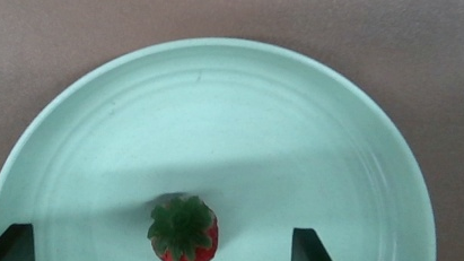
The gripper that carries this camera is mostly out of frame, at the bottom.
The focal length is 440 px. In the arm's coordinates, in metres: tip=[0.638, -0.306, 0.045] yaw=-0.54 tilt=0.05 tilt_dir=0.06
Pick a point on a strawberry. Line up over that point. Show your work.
Strawberry: pixel (183, 231)
Where the gripper would land: (164, 228)
Gap right in the picture ≈ 0.008 m
Gap up in the picture ≈ -0.001 m
Picture right, in the arm's axes = (cos(yaw), sin(yaw)) = (cos(-0.54), sin(-0.54)) = (0.858, -0.514)
Picture up, in the arm's axes = (-sin(yaw), cos(yaw)) = (0.514, 0.858)
Move = gap right · picture right + gap up · picture up = 0.008 · (0.858, -0.514) + (-0.001) · (0.514, 0.858) = (0.006, -0.005) m
Goal = tip + move = (0.638, -0.306) + (0.006, -0.005) = (0.644, -0.311) m
Length of the move = √(0.006² + (-0.005)²) = 0.008 m
Lined up to begin with (within 0.02 m)? 0.008 < 0.02, so yes
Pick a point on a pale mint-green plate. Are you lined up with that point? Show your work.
Pale mint-green plate: pixel (246, 125)
Where the gripper would land: (164, 228)
Gap right in the picture ≈ 0.039 m
Gap up in the picture ≈ 0.041 m
Picture right, in the arm's axes = (cos(yaw), sin(yaw)) = (cos(-0.54), sin(-0.54)) = (0.858, -0.514)
Picture up, in the arm's axes = (-sin(yaw), cos(yaw)) = (0.514, 0.858)
Move = gap right · picture right + gap up · picture up = 0.039 · (0.858, -0.514) + 0.041 · (0.514, 0.858) = (0.055, 0.015) m
Goal = tip + move = (0.638, -0.306) + (0.055, 0.015) = (0.693, -0.291) m
Length of the move = √(0.055² + 0.015²) = 0.057 m
Lined up (within 0.02 m)? 0.057 ≥ 0.02, so no
